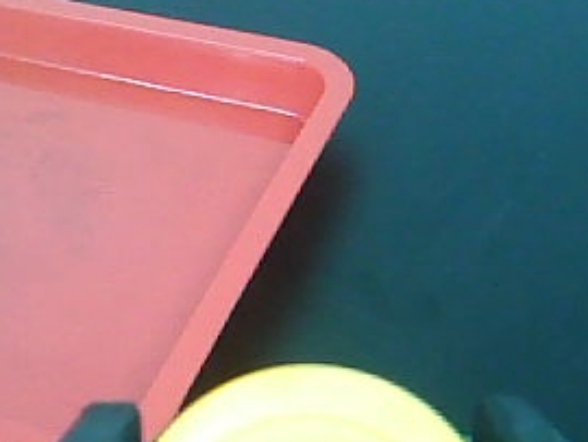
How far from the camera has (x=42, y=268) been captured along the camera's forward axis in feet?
1.592

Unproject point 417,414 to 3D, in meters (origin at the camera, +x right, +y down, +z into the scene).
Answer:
(0.013, 0.020, 0.110)

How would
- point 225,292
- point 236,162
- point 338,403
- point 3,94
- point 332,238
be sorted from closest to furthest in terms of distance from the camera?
point 338,403
point 225,292
point 332,238
point 236,162
point 3,94

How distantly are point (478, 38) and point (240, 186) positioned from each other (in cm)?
17.3

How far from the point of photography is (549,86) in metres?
0.563

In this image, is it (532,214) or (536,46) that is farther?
(536,46)

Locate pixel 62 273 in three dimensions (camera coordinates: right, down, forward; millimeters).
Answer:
(-103, 23, 482)

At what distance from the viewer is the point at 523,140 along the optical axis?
532 mm

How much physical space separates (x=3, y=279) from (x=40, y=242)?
26 mm

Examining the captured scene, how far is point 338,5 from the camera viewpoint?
0.630m

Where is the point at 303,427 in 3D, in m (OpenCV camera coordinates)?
(0.001, 0.021, 0.108)

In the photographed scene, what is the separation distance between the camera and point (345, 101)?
514 millimetres

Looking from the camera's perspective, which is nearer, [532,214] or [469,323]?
[469,323]

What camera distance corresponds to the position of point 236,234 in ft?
1.616

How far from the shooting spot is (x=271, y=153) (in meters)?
0.533

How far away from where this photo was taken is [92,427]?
11.0 centimetres

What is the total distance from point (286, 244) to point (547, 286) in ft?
0.383

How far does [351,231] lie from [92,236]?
11.9cm

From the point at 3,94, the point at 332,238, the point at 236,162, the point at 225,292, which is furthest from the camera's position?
the point at 3,94

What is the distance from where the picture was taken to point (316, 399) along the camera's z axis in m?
0.110

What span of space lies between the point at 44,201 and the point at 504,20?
0.901 ft

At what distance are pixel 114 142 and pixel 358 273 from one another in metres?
0.153
